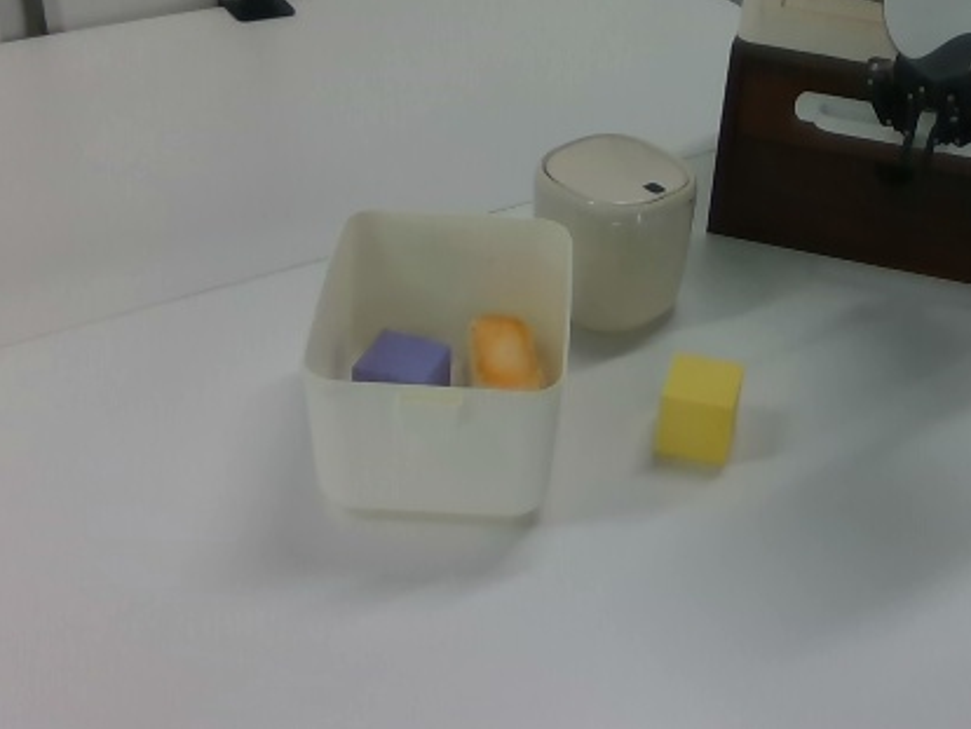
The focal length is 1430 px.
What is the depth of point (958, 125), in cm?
125.8
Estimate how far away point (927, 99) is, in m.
1.231
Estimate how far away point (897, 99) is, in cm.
126.8
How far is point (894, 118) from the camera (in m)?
1.259
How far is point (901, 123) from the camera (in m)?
1.267
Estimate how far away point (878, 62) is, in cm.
123.7
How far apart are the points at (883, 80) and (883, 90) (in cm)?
0.8
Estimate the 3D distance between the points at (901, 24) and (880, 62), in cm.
24.3
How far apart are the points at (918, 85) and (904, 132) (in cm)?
6.5
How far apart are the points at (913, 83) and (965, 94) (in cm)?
4.4
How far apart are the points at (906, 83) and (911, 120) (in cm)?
4.2
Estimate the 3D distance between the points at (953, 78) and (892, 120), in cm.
9.9
